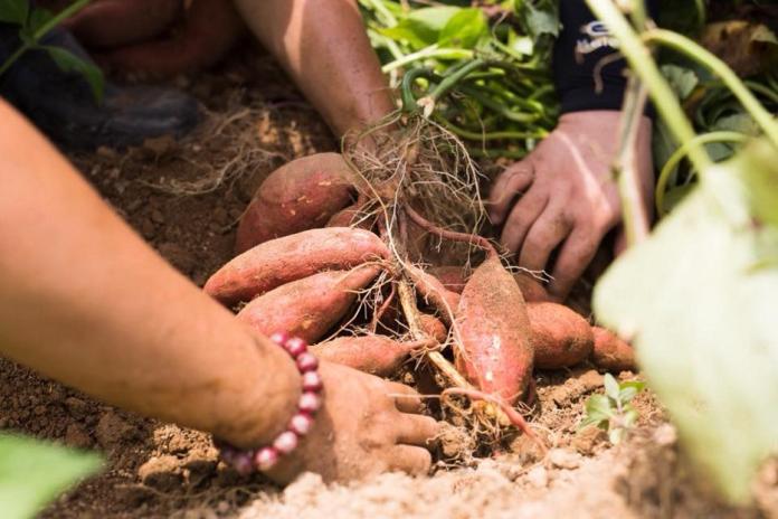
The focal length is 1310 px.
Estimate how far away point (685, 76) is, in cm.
129.5
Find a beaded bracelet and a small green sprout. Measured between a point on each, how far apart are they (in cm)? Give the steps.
Beaded bracelet: at (295, 422), depth: about 95.0 cm
Small green sprout: at (614, 408), depth: about 106.4 cm
Gap in the image plane: about 25.2 cm
Depth gap = 106.4 - 95.0 = 11.4 cm
Distance = sqrt(gap in the image plane^2 + depth gap^2) = sqrt(25.2^2 + 11.4^2) = 27.7 cm
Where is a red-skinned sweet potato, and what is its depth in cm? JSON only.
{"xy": [293, 261], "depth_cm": 113.1}
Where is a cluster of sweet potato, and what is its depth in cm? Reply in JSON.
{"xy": [439, 314], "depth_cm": 114.6}
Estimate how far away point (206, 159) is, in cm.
135.9
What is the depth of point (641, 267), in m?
0.81
